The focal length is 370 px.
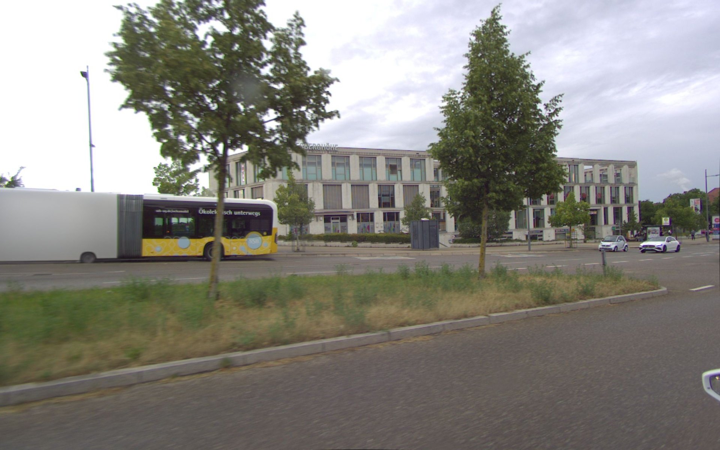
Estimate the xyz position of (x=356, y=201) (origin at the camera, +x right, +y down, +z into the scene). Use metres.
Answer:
(-0.89, -3.70, 54.03)

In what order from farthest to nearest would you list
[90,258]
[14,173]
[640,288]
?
1. [14,173]
2. [90,258]
3. [640,288]

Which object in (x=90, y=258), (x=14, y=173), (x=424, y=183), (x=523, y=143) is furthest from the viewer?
(x=424, y=183)

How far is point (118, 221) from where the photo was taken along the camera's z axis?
1816 centimetres

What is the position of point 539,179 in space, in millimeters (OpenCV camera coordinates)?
(4590, -1199, 9568)

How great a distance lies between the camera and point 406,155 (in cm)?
5687

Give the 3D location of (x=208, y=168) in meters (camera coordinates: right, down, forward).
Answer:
(-2.86, -1.06, 6.83)

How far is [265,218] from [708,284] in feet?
60.9

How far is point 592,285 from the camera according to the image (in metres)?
8.08

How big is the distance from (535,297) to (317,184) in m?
46.0

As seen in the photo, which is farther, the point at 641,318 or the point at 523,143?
the point at 523,143

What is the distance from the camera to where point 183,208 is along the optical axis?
19.3 metres

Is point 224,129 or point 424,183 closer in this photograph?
point 224,129

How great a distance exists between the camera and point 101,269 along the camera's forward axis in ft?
49.1

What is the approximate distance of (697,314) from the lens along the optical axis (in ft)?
21.1

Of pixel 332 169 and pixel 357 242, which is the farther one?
pixel 332 169

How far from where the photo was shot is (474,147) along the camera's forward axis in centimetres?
987

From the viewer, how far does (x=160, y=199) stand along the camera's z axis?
61.9 feet

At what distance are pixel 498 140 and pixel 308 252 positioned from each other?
663 inches

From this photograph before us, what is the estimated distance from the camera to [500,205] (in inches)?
432

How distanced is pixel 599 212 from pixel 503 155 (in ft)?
250

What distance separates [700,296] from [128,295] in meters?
12.0

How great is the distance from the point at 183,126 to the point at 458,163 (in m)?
7.15
